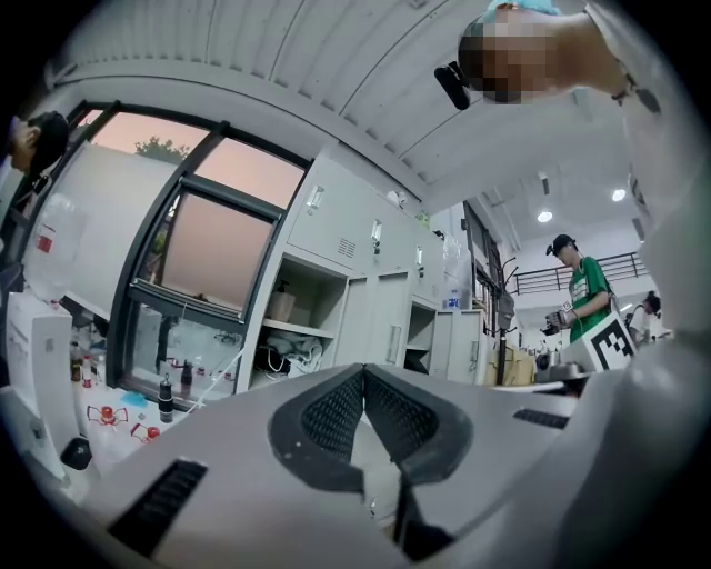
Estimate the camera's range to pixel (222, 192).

Around 91.1 cm

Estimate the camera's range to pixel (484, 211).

Around 383.6 cm

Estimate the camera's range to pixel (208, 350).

Around 99.5 cm

